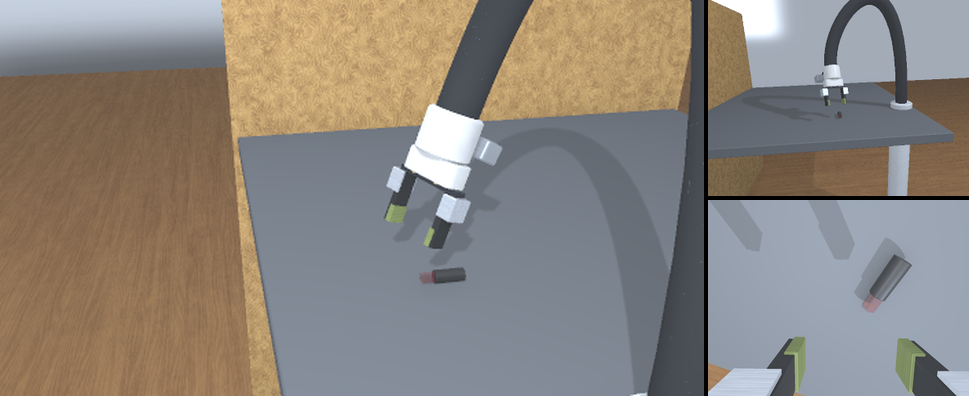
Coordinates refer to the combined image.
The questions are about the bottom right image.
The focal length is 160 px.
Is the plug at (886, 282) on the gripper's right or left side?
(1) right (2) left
(1) right
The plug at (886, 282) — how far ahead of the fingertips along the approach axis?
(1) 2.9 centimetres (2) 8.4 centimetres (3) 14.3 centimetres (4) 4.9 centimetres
(1) 2.9 centimetres
